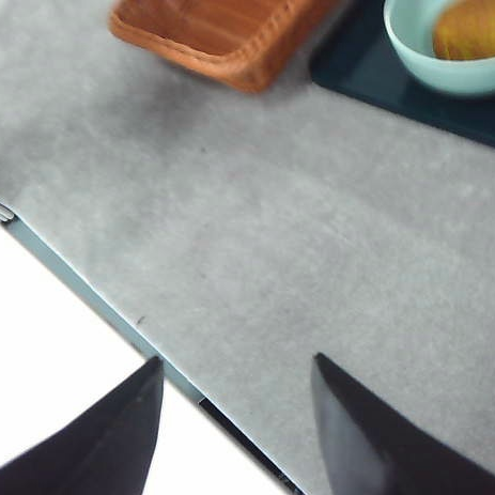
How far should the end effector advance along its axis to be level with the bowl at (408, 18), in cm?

27.8 centimeters

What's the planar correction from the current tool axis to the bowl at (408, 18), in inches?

4.8 inches right, then 4.1 inches up

